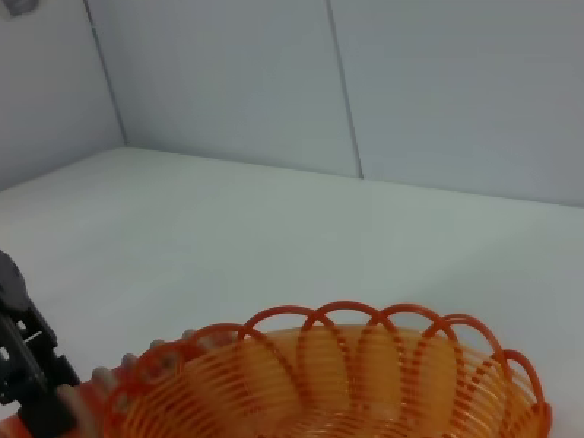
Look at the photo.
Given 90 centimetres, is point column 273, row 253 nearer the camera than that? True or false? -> true
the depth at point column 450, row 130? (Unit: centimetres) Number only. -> 66.0
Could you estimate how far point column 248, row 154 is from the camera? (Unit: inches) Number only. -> 34.6
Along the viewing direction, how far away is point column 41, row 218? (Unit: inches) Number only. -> 34.6
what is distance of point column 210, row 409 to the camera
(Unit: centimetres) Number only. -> 41.9
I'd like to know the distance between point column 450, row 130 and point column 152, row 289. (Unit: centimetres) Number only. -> 25.0
